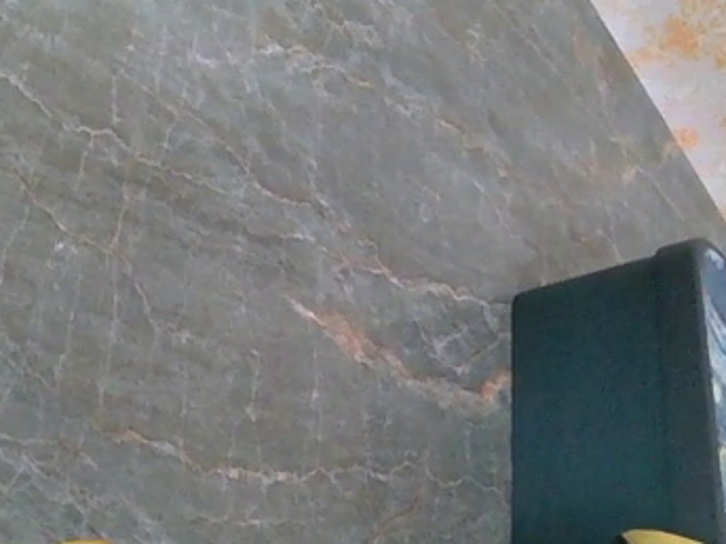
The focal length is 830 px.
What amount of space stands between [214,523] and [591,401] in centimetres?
14.4

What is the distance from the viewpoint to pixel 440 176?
0.316m

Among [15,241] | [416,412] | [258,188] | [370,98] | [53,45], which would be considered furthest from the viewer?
[370,98]

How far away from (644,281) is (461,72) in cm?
11.9

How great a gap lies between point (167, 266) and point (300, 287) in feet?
0.151

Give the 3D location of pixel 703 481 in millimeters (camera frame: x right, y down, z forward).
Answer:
(102, 63, 250)

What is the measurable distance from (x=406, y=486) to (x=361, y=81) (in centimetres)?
14.0

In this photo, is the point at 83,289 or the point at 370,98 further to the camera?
the point at 370,98

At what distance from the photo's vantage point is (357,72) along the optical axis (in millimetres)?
293

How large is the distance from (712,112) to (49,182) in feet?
1.535

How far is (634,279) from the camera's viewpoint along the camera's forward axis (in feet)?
0.959

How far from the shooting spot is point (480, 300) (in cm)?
31.4

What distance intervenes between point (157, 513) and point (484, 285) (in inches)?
6.55

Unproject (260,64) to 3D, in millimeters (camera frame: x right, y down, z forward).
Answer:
(-32, -65, 257)

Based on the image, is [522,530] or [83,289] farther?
[522,530]

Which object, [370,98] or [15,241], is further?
[370,98]

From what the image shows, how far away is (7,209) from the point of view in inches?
7.24

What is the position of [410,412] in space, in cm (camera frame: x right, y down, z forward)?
(1.5, 4.5, 26.8)

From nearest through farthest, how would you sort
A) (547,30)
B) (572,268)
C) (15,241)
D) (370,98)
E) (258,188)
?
1. (15,241)
2. (258,188)
3. (370,98)
4. (572,268)
5. (547,30)

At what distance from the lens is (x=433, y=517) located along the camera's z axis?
26.3cm

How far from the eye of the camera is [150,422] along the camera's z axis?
197 millimetres

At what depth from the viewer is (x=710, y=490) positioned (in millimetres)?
247

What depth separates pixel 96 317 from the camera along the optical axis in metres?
0.193
